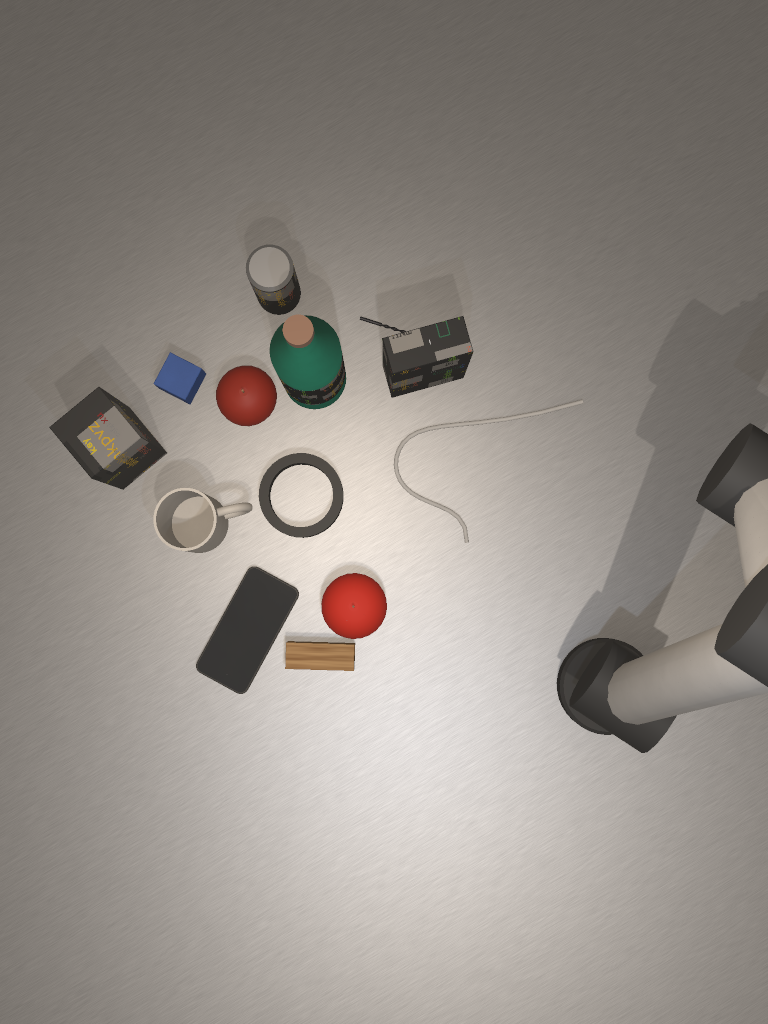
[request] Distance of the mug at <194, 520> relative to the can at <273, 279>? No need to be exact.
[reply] 1 ft
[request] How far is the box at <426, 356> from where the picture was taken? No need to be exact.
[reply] 5 ft
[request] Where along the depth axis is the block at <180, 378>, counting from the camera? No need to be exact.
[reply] 5 ft
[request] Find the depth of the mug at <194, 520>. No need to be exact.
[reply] 5 ft
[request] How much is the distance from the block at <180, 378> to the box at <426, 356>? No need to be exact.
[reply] 1 ft
